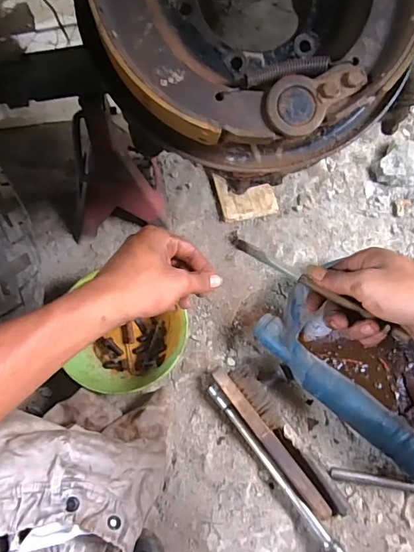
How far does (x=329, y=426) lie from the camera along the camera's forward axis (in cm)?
66.4

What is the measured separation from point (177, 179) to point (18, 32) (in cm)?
62.7

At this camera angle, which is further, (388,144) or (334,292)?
(388,144)

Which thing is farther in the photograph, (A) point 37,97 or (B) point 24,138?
(B) point 24,138

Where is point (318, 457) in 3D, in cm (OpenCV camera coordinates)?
(15.7, 25.7, 63.4)

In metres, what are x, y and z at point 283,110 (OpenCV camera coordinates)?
(0.056, -0.122, 0.327)

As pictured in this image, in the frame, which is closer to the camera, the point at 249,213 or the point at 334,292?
the point at 334,292

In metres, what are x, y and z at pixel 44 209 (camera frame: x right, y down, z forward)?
(-0.300, -0.122, 0.824)

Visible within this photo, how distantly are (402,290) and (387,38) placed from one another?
190mm

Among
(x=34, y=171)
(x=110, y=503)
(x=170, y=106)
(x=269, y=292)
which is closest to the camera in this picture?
(x=170, y=106)

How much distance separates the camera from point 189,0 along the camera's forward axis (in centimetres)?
34.6

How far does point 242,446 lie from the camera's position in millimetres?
648

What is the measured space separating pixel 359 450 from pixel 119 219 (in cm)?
54.6

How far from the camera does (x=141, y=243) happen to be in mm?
389

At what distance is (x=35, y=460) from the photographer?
0.495 m

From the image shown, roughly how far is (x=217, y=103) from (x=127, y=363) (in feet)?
1.571

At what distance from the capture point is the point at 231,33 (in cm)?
35.7

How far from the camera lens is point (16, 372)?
0.288 metres

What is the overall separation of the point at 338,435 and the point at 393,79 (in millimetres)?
507

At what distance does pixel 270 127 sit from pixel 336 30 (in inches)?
4.04

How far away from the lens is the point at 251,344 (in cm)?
72.5

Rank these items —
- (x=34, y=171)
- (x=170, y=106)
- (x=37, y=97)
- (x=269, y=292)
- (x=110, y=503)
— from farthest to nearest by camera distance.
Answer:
(x=34, y=171), (x=269, y=292), (x=37, y=97), (x=110, y=503), (x=170, y=106)

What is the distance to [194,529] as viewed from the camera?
59.7 centimetres
